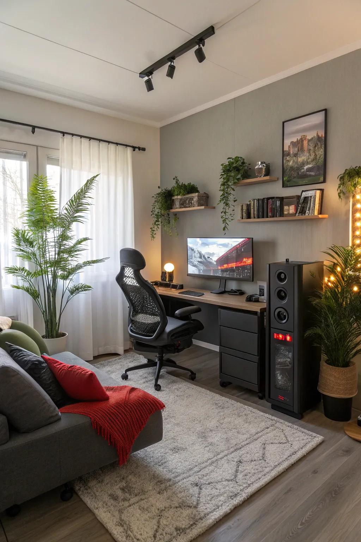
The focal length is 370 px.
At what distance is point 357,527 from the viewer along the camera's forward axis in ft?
5.50

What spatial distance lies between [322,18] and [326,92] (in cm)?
63

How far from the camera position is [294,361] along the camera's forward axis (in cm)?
267

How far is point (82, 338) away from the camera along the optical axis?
3982mm

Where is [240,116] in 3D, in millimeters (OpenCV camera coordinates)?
(614, -1566, 3729)

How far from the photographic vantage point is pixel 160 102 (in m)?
4.00

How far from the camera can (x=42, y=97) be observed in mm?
3662

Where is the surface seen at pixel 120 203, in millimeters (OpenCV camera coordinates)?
(-693, -783, 4262)

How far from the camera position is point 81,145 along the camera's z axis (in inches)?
155

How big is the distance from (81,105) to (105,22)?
1.52m

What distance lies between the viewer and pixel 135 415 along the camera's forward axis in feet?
6.47

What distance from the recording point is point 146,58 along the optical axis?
3010 millimetres

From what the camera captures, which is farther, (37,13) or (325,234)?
(325,234)

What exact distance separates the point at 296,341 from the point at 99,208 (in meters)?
2.56

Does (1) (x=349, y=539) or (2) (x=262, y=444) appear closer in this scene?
(1) (x=349, y=539)

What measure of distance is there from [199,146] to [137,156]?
2.62 feet

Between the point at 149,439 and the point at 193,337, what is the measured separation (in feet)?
8.16

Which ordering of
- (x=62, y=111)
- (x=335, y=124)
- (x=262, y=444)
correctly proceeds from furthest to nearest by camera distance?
(x=62, y=111), (x=335, y=124), (x=262, y=444)

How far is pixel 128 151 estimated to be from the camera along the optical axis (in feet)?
14.3

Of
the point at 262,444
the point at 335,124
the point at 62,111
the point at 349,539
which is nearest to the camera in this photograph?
the point at 349,539

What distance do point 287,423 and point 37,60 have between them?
3.48 meters

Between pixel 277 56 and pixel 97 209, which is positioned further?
pixel 97 209

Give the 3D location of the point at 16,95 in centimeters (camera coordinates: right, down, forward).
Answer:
(-157, -168, 351)
